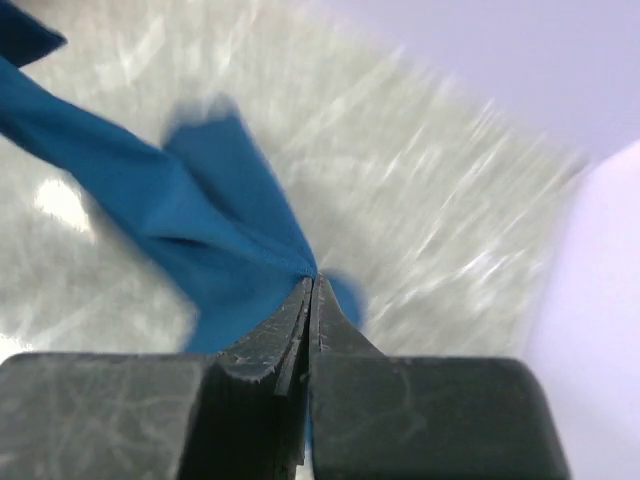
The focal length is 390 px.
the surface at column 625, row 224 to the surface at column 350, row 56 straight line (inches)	18.2
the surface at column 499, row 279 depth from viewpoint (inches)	22.0
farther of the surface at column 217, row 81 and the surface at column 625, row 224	surface at column 217, row 81
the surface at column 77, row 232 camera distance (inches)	18.1
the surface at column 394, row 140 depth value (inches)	23.6
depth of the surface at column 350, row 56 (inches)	25.1
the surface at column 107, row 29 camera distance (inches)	22.0
